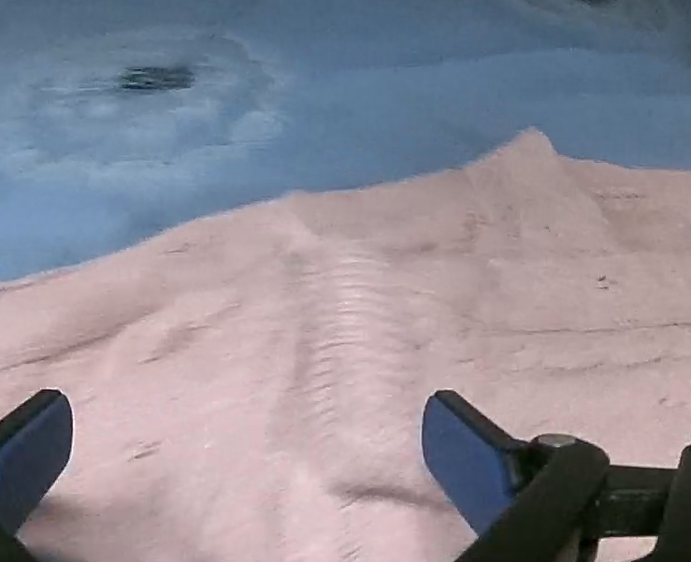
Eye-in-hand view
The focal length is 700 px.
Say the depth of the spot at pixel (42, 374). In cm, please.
21.7
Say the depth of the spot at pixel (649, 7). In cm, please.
52.7
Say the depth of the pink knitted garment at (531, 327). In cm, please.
25.6
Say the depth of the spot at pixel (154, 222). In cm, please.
29.4
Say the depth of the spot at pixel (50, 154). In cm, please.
32.7
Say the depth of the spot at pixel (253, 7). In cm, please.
46.3
